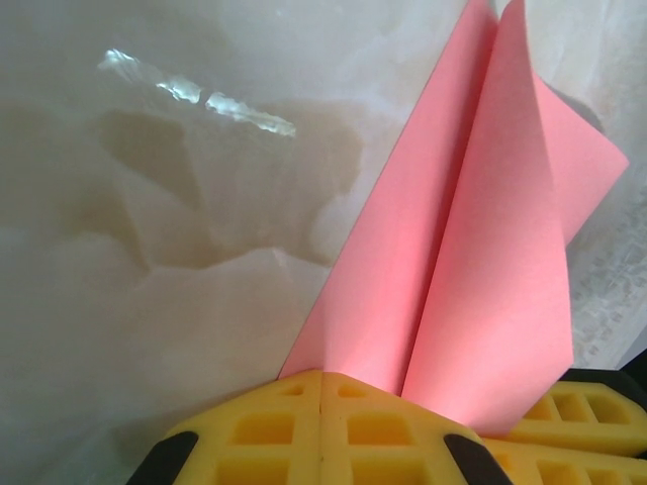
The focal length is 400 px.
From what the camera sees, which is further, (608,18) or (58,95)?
(608,18)

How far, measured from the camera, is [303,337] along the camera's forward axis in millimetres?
82

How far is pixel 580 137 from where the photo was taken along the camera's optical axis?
0.108m

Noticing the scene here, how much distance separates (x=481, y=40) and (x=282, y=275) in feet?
0.185

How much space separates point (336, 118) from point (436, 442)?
5.3 centimetres

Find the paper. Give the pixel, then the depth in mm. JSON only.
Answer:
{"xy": [474, 274], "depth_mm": 90}

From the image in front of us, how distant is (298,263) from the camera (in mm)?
73

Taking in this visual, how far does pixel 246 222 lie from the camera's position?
0.062 metres

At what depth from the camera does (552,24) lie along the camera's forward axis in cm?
8.3

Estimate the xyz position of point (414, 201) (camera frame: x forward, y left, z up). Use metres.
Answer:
(0.083, -0.020, 0.009)

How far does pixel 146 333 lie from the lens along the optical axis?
0.061 meters

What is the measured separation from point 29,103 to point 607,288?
0.290 metres

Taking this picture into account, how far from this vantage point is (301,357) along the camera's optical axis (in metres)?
0.085

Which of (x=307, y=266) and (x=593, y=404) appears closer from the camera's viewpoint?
(x=307, y=266)

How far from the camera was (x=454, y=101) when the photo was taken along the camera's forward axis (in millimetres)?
76

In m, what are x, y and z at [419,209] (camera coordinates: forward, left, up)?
(0.085, -0.022, 0.008)

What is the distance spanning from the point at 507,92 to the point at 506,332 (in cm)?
5.3

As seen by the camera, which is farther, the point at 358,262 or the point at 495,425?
the point at 495,425
